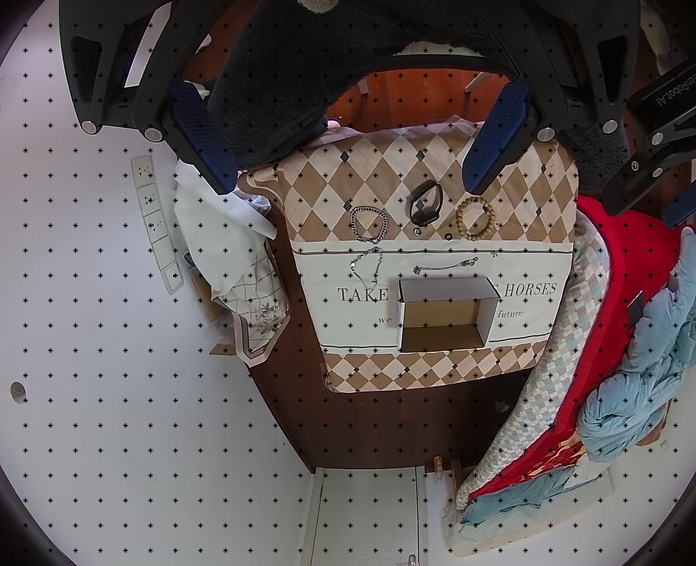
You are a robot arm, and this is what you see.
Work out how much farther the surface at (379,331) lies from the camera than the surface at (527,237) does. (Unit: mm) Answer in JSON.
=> {"result_mm": 123}
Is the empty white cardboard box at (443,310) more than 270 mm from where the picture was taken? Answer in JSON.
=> {"result": true}
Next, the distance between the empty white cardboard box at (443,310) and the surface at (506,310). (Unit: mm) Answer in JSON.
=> {"result_mm": 151}
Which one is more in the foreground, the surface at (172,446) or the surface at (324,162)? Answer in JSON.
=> {"result": "surface at (324,162)"}
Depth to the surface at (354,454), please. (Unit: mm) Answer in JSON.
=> {"result_mm": 1699}
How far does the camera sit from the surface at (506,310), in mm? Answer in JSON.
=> {"result_mm": 505}
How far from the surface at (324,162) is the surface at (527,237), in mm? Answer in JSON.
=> {"result_mm": 394}
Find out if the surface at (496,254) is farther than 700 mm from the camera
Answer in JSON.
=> {"result": false}
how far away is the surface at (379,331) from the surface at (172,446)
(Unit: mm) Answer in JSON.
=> {"result_mm": 763}
